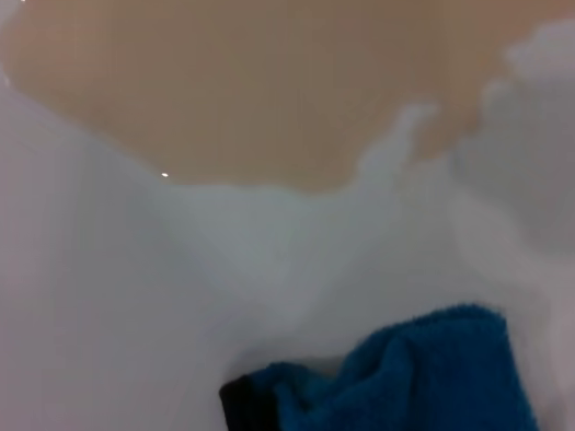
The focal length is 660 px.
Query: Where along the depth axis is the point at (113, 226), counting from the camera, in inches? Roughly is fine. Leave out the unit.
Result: 9
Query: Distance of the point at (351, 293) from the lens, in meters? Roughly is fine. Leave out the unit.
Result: 0.21
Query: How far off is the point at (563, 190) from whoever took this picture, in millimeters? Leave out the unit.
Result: 212
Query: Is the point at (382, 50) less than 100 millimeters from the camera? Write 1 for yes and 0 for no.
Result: 0
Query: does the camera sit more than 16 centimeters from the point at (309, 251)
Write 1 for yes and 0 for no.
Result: 1
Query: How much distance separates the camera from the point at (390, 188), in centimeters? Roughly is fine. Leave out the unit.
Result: 21
